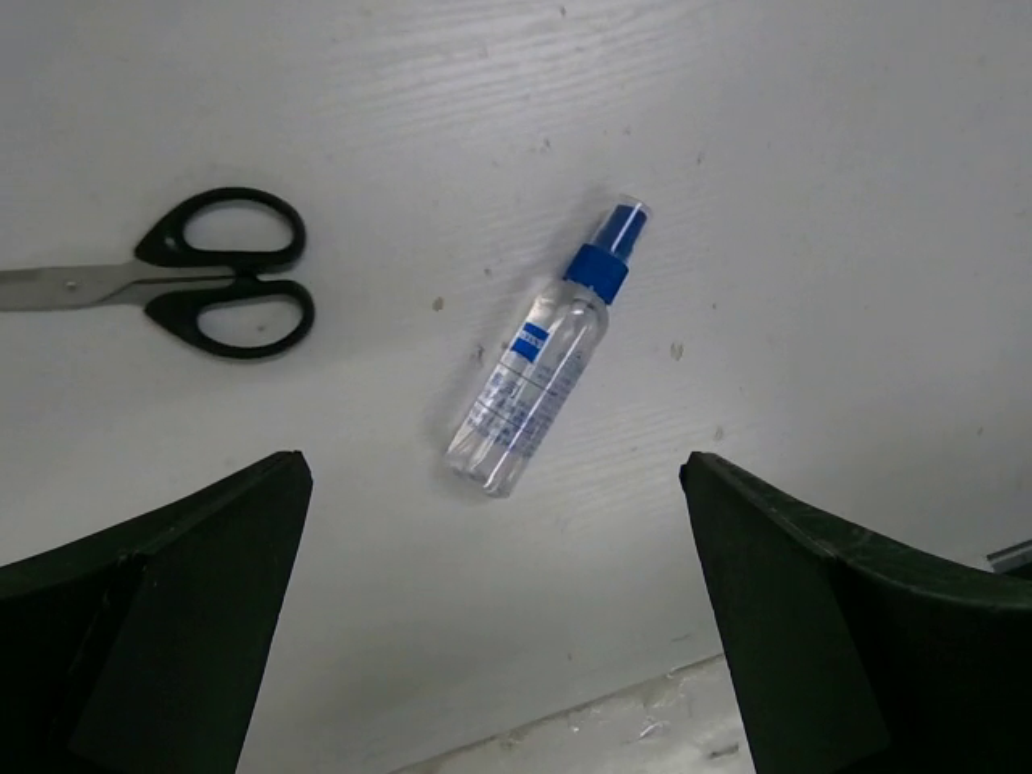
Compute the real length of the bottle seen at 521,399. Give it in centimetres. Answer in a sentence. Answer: It comes to about 12.8 cm.
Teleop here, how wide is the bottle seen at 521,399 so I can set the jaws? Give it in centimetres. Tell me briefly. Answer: The bottle seen at 521,399: about 3.0 cm.
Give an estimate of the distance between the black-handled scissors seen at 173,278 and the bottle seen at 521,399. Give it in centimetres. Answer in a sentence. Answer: They're about 13.8 cm apart.
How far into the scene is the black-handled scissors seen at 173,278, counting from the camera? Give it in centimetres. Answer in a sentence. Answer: I'd say 23.4 cm.
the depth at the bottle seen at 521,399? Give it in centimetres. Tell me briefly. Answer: 24.5 cm or so.
